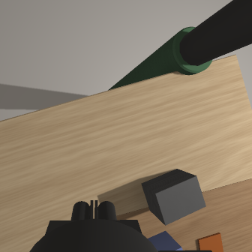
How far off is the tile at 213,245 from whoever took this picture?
0.418 meters

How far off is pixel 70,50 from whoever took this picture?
1.196 meters

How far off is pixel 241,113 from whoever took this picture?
0.449 meters

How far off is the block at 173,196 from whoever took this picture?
0.331 meters

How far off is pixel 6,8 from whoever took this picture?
1.074 meters

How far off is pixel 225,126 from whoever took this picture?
0.437 meters

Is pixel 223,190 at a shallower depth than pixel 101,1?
Yes

